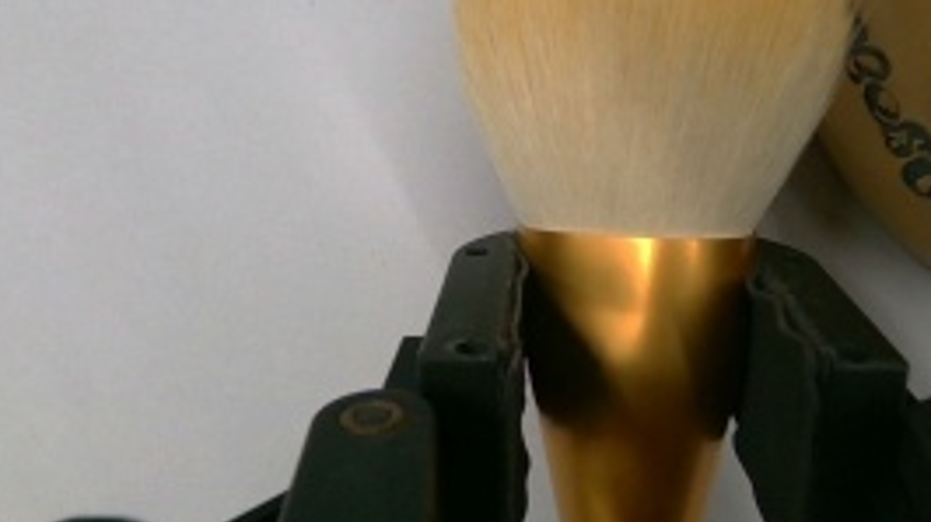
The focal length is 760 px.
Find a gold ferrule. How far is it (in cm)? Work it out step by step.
Position in the image: (631, 324)
Edges: (540, 411), (726, 418)
Apparent size = √((726 − 540)² + (418 − 411)²) = 186 px
Physical size ≈ 2.1 cm
Distance from the camera = focal length × physical size / apparent size = 760 × 2.1 / 186 = 8.6 cm
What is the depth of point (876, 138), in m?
0.11
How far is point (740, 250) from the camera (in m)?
0.08
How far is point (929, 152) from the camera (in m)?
0.10
